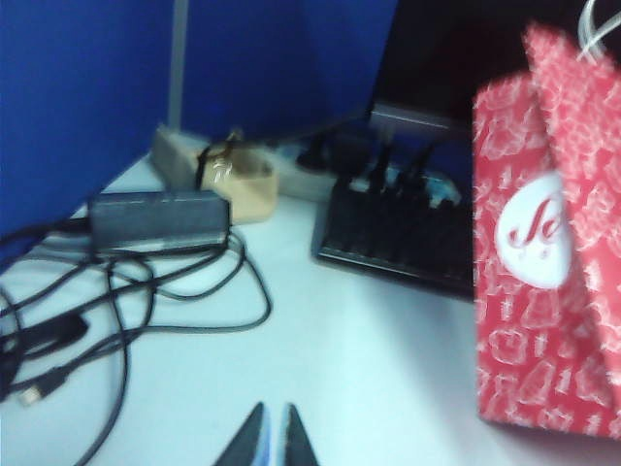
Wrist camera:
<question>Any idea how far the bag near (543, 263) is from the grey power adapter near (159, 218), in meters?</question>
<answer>roughly 0.294 meters</answer>
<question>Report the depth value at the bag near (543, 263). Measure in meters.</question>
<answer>roughly 0.285 meters</answer>
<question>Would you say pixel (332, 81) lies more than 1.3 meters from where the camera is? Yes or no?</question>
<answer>no</answer>
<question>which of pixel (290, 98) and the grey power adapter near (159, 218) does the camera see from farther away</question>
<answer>pixel (290, 98)</answer>
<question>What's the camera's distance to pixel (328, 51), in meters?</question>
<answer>roughly 0.568 meters</answer>
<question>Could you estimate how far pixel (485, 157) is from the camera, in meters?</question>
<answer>roughly 0.347 meters</answer>
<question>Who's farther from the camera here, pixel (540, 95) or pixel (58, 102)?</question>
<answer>pixel (58, 102)</answer>
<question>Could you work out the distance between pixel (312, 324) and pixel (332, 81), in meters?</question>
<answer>roughly 0.367 meters</answer>
